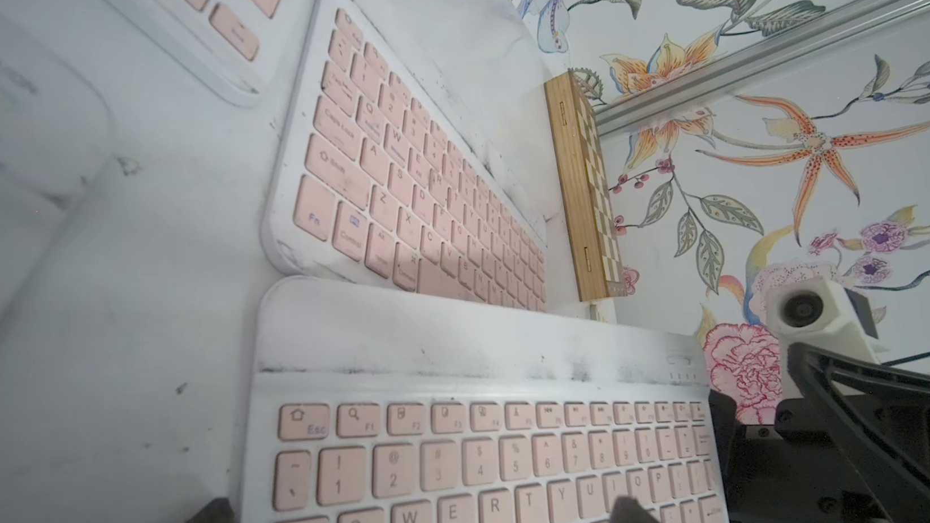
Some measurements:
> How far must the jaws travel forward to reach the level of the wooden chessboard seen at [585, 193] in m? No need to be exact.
0.36 metres
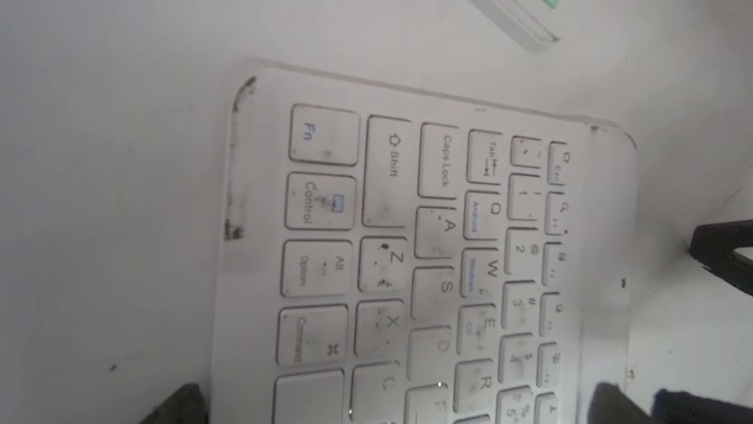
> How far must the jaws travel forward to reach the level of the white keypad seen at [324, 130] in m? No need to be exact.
0.04 metres
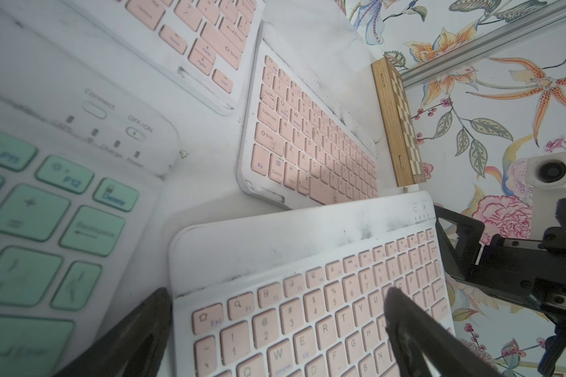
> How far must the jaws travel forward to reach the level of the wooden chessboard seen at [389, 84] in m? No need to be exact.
0.39 metres
